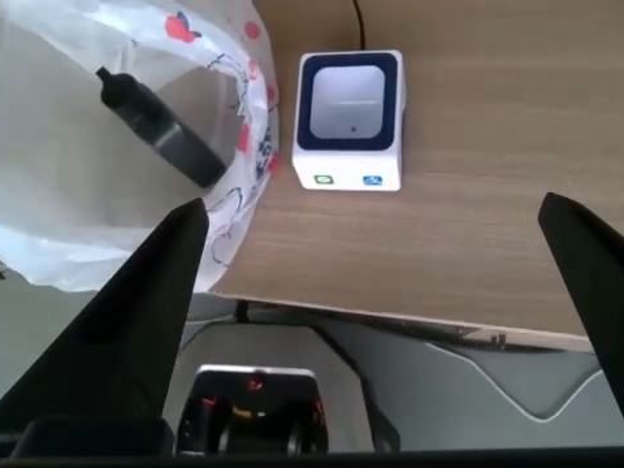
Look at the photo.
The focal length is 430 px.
<question>Is pixel (481, 156) or is the bag at (68, 144) the farther one from the camera?
[A] pixel (481, 156)
[B] the bag at (68, 144)</question>
<answer>B</answer>
<question>So is the scanner at (351, 120) further from the camera than 25 cm, would you say?
[A] No
[B] Yes</question>
<answer>B</answer>
<question>Say the depth of pixel (196, 164).
[A] 41 cm
[B] 23 cm</question>
<answer>A</answer>
<question>what depth is pixel (510, 269) at
[A] 36 cm
[B] 18 cm</question>
<answer>A</answer>
<question>How far away does pixel (592, 39) sit from the point where this was shot?
[A] 21 cm
[B] 40 cm</question>
<answer>B</answer>
